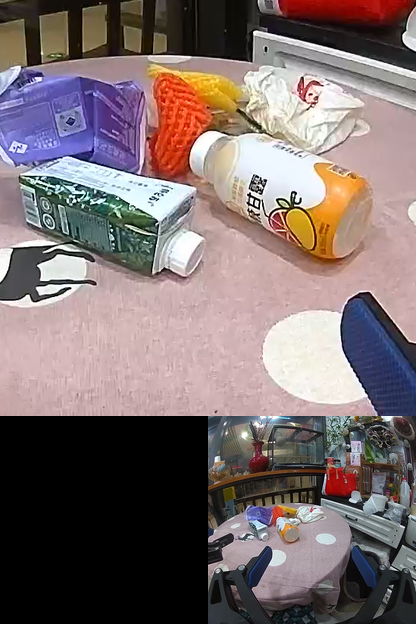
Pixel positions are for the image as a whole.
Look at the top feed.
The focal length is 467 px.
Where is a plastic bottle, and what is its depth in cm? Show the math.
Location: (287, 195)
Endpoints: (264, 227), (297, 148)
Span in pixels = √((297 − 264)² + (227 − 148)²) = 86 px
Actual span ≈ 5.6 cm
Depth = focal length × actual span ÷ span in pixels = 467 × 5.6 ÷ 86 = 30.4 cm
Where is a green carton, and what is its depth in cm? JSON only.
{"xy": [105, 213], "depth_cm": 27.6}
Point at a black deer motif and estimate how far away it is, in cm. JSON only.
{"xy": [22, 270], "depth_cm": 29.1}
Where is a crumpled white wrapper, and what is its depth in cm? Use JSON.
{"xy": [302, 107], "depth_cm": 45.6}
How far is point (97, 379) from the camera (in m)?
0.216
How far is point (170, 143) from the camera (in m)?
0.367
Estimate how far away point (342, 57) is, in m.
0.758
